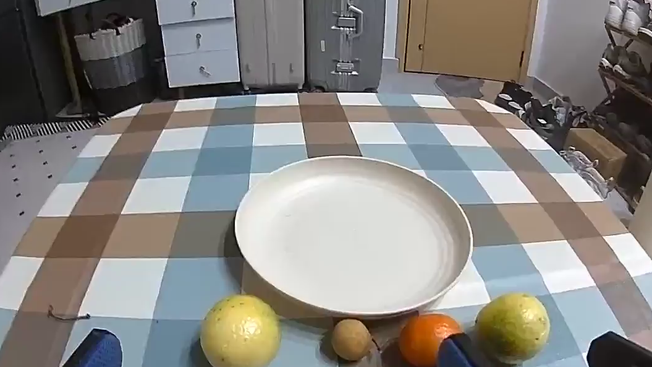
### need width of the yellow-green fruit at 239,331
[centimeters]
It measures about 4.9 cm.

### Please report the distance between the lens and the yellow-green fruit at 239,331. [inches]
I'd say 8.2 in.

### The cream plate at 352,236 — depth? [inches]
I'd estimate 12.8 in.

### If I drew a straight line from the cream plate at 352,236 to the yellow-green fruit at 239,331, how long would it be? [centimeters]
Looks like 15.5 cm.

